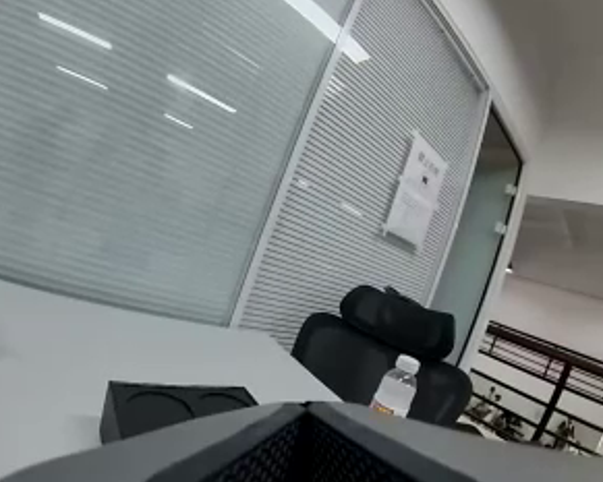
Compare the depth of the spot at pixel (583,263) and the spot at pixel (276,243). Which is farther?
spot at pixel (583,263)
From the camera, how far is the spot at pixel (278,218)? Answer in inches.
40.7
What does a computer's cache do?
It keeps recently or often used data close at hand so it can be accessed faster.
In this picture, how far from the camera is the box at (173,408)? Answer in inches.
13.5
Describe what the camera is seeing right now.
A tilted view of an office with a white table, a black box-like object, a clear bottle, a black chair and glass partitions with blinds.
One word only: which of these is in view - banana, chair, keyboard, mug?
Chair
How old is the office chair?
Can't tell from a photo.
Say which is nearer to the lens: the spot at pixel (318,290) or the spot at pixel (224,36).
spot at pixel (224,36)
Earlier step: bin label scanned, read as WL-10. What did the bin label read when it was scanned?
The bin label read WL-10.
